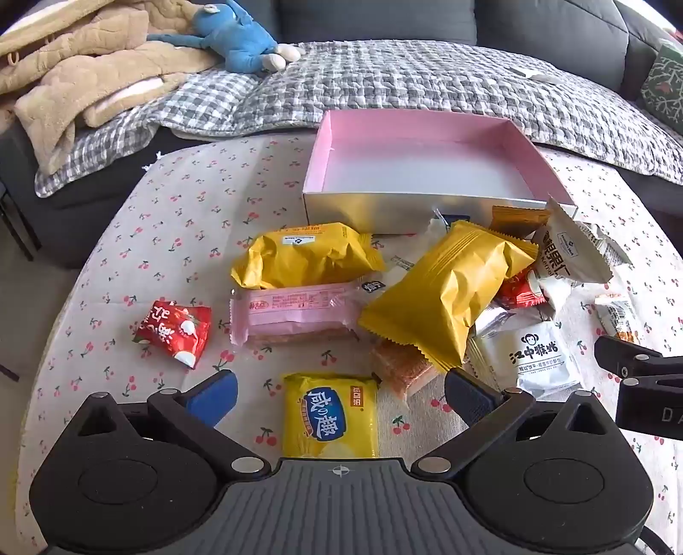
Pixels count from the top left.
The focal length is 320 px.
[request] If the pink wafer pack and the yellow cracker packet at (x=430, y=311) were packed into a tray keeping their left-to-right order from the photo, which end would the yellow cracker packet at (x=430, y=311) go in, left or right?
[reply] right
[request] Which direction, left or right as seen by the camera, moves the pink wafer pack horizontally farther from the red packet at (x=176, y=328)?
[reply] right
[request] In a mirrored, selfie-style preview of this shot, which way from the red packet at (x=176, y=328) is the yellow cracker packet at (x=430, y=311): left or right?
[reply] left
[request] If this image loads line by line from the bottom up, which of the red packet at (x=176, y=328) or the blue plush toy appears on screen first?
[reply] the red packet
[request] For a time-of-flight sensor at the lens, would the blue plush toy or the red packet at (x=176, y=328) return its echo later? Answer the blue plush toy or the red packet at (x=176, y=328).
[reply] the blue plush toy
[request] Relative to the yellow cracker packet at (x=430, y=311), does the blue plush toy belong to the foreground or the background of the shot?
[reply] the background
